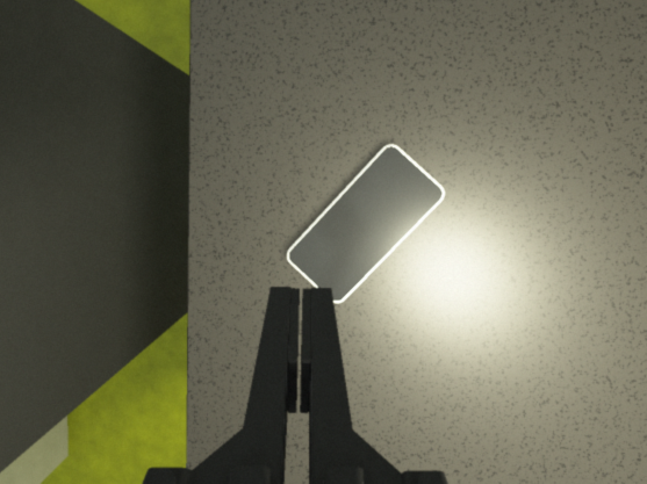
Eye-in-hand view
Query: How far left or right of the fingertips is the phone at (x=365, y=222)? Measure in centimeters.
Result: right 5.8 cm
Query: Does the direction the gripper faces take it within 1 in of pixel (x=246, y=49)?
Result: no
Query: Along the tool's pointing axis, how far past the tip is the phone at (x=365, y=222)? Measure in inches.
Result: approx. 8.2 in
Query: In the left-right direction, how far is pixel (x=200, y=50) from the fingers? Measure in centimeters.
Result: left 10.5 cm
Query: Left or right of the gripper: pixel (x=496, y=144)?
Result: right
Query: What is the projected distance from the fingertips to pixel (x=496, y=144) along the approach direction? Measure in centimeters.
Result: approx. 23.7 cm
